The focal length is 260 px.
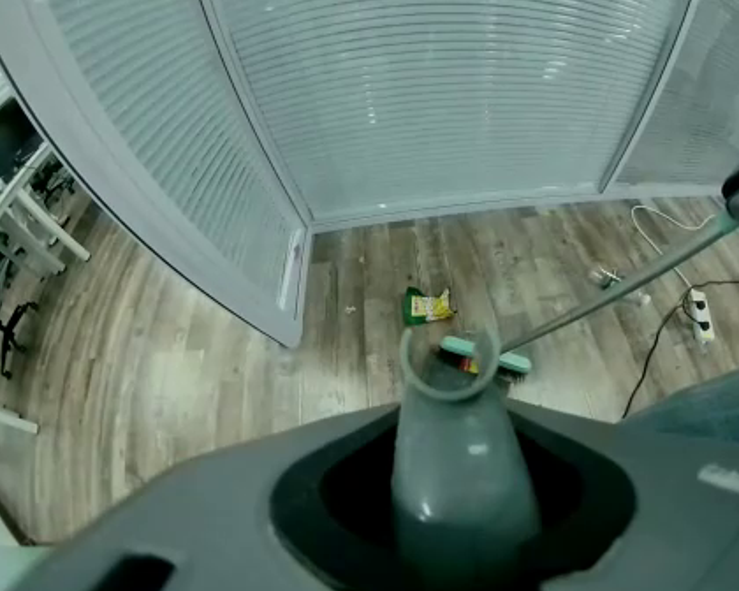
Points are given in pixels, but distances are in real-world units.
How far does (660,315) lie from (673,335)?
0.08 m

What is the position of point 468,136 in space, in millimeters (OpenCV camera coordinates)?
(286, -494, 693)

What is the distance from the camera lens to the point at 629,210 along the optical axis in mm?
768

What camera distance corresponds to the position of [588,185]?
807mm

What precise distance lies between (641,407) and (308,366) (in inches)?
38.84

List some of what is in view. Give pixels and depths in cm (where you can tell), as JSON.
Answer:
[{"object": "grey dustpan handle", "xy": [456, 452]}, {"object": "wrapper", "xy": [430, 303], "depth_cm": 77.3}]

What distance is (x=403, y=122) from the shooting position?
0.67 meters

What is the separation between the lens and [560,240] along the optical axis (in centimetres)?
79.2

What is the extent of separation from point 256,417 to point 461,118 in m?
1.06

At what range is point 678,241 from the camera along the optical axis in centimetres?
63.7

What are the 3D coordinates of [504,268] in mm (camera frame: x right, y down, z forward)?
(440, -88, 795)

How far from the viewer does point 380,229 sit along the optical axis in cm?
98.9

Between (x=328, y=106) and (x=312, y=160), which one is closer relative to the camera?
(x=328, y=106)

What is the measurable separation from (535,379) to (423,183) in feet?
2.41

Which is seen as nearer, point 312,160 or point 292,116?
point 292,116

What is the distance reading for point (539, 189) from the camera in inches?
33.61

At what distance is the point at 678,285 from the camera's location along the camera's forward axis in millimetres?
572

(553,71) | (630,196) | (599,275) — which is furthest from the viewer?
(630,196)
